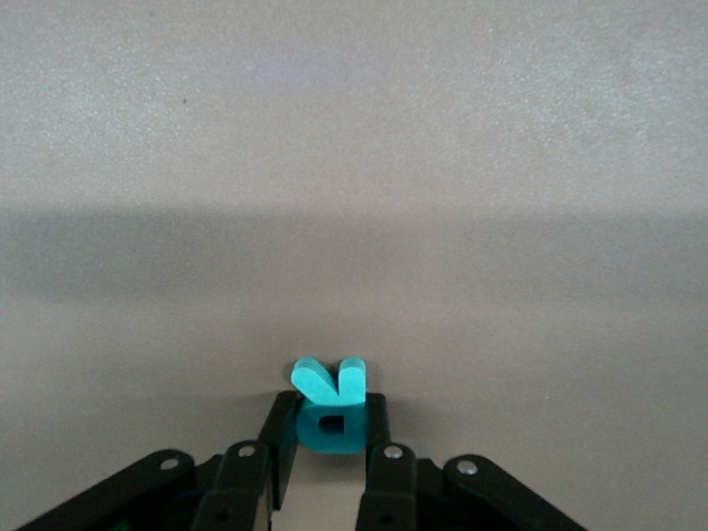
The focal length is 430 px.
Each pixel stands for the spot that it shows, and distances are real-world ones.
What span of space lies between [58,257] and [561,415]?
184 millimetres

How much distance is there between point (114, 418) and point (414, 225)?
0.424ft

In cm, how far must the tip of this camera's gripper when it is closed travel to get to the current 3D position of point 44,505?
11.5

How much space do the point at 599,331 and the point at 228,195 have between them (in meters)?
0.133

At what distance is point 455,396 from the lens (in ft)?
0.502

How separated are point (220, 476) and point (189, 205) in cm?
8.2

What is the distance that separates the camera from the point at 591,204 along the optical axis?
5.41 inches

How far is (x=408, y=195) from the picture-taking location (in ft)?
0.451

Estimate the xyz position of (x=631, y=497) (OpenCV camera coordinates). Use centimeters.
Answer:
(10.4, 8.6, 16.1)

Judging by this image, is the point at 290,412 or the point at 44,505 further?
the point at 44,505

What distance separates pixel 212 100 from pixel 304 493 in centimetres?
14.4

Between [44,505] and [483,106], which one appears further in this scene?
[44,505]

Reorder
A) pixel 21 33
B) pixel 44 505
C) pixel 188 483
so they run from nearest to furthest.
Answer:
pixel 188 483
pixel 21 33
pixel 44 505

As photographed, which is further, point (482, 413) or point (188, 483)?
point (482, 413)

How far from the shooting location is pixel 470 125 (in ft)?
0.436

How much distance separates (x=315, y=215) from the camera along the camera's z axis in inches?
5.47

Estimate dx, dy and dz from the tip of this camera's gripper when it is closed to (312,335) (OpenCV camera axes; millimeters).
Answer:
(-5, -40, -16)

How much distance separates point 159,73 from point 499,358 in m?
0.144

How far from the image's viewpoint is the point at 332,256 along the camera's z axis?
0.466 ft

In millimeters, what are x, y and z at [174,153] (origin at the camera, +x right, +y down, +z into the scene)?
(-58, -37, 135)

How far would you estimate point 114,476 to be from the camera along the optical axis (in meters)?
0.104

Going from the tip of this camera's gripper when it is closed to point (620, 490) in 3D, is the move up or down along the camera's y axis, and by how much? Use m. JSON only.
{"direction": "down", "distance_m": 0.021}

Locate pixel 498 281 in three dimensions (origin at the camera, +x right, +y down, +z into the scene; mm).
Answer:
(47, 4, 143)

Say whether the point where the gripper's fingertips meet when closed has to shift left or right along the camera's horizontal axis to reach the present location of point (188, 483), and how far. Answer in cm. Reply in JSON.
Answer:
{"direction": "left", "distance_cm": 3.3}

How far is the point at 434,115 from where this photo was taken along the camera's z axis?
0.434ft

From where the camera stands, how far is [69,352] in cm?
15.1

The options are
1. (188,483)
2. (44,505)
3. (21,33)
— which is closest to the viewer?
(188,483)
